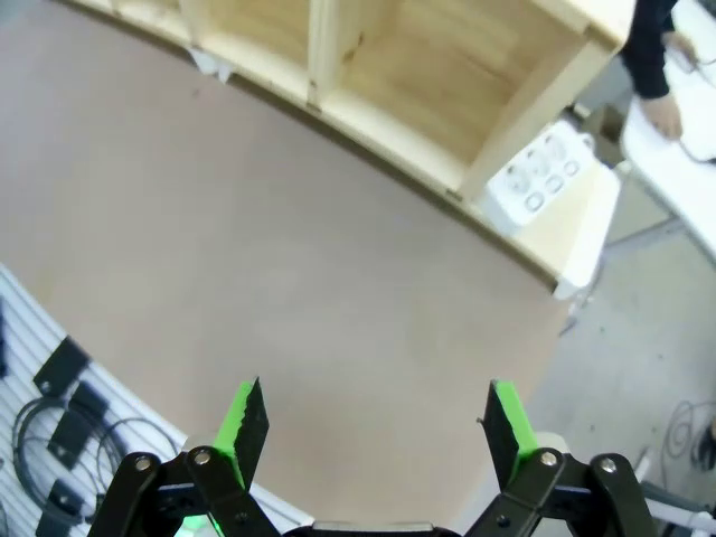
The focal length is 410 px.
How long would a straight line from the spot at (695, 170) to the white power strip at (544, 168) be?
56.7 cm
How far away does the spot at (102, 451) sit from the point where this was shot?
51.3 cm
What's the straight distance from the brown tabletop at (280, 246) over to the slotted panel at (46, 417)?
50.6 cm
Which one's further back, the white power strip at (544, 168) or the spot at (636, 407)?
the spot at (636, 407)
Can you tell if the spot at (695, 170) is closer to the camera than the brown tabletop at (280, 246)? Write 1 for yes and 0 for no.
0
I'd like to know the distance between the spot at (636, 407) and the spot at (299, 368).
176.0 cm
